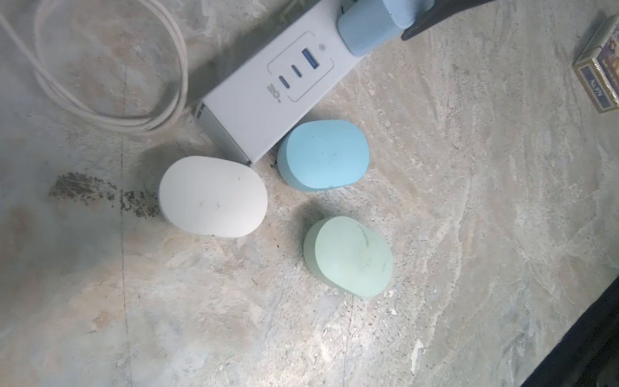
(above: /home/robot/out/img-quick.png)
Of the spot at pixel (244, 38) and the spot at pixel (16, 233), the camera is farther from the spot at pixel (244, 38).
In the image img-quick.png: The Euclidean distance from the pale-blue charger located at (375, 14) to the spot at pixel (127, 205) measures 17.0cm.
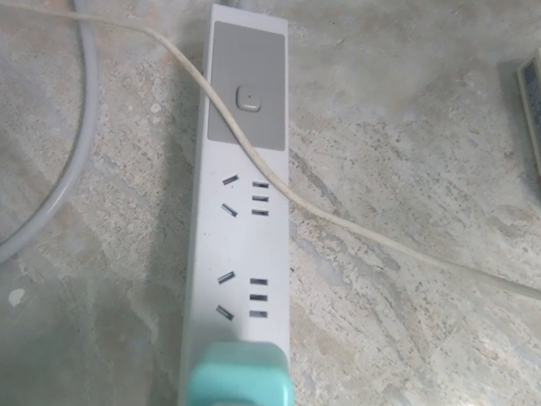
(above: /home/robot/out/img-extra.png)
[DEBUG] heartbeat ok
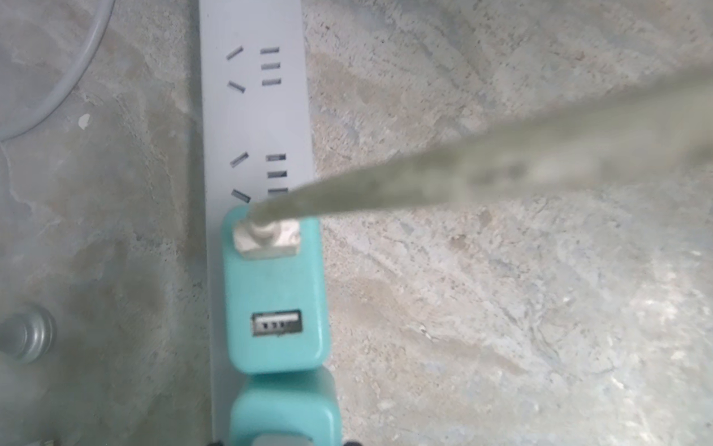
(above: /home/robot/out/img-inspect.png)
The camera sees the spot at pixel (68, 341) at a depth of 17.4cm.
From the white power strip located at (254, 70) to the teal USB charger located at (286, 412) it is 12.3cm.
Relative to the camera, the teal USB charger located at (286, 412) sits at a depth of 7.5cm.
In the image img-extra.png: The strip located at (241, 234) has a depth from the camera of 16.6cm.
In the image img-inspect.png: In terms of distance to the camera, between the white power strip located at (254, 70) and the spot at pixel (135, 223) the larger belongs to the spot at pixel (135, 223).
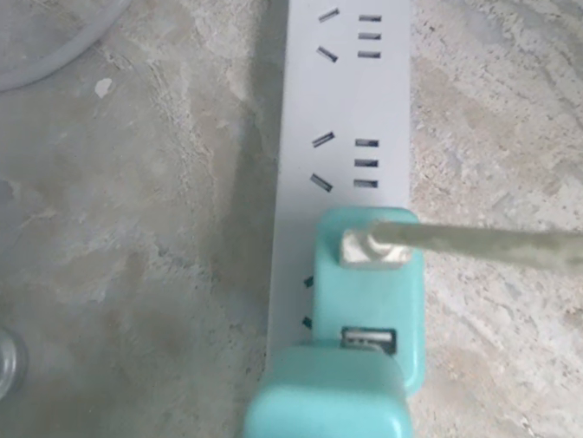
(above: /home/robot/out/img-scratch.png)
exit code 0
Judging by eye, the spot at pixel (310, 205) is 19.1cm from the camera.
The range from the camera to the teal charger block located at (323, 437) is 8.3cm.
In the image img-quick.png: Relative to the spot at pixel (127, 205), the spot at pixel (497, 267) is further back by 11.5cm.
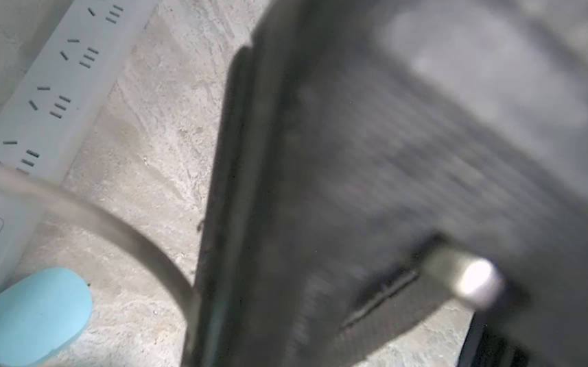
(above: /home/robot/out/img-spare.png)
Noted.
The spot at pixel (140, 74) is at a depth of 34.2cm.
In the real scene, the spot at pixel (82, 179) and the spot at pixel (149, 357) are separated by 11.7cm, point to point.
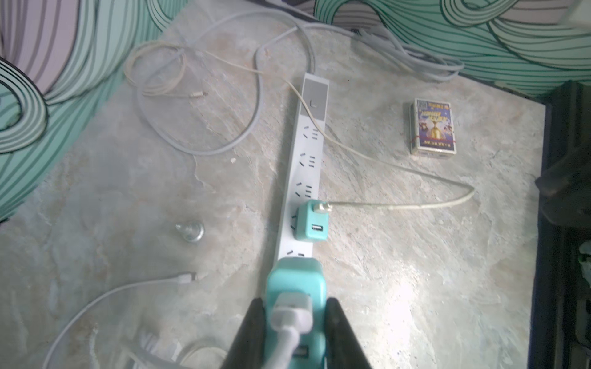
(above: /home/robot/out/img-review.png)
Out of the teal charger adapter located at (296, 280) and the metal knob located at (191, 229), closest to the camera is the teal charger adapter.
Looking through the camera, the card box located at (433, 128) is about 32.9cm away.
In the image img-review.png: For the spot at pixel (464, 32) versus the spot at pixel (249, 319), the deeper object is the spot at pixel (464, 32).
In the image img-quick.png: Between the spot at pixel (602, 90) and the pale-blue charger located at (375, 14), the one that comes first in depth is the pale-blue charger located at (375, 14).
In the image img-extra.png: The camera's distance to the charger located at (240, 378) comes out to 8.7cm.
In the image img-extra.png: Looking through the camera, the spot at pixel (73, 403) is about 16.4cm away.
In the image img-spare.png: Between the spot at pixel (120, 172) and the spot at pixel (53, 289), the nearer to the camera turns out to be the spot at pixel (53, 289).
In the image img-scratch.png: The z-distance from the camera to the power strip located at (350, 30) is 19.7cm.
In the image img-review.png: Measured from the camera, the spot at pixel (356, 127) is 34.8cm away.
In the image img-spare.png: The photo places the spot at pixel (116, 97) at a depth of 32.5cm.
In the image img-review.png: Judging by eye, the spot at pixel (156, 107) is 35.3cm from the camera.
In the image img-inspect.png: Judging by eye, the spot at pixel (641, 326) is 16.0cm from the camera.
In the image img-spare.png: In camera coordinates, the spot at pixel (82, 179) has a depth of 28.6cm.
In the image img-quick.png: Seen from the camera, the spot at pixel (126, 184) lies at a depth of 19.9cm.
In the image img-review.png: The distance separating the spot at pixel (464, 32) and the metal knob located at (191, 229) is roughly 57.0cm.
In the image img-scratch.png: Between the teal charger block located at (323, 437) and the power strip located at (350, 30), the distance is 14.6cm.
